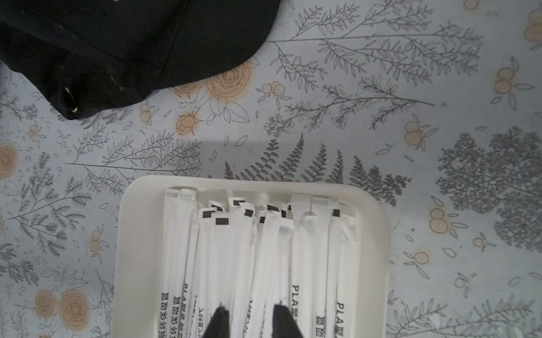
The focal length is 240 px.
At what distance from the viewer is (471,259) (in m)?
0.167

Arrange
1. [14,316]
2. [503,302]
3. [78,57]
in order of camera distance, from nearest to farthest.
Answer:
[503,302]
[78,57]
[14,316]

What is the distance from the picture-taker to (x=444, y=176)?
17.5 centimetres

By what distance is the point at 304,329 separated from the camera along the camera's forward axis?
17.1 centimetres

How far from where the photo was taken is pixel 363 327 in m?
0.168

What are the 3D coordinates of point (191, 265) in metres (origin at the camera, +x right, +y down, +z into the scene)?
(-0.067, 0.076, 0.189)

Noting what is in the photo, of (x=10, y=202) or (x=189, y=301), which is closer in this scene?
(x=189, y=301)

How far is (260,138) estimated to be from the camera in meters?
0.198

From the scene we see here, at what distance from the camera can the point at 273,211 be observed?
0.183m

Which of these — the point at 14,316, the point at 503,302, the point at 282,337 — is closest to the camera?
the point at 282,337

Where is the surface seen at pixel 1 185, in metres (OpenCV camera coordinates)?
(-0.307, 0.018, 0.242)

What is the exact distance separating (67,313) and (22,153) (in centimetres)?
17.1

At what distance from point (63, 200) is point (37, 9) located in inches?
6.36

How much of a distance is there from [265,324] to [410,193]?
0.460 feet

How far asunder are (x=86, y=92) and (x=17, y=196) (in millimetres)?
146

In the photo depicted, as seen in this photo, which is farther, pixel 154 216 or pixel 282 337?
pixel 154 216

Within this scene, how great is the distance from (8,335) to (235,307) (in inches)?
10.78

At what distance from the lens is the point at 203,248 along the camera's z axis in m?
0.187

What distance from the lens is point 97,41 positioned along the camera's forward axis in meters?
0.166

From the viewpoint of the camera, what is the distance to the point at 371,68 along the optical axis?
18.9cm

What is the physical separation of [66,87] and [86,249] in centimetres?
14.7

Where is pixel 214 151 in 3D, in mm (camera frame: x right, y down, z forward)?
(-50, -13, 204)
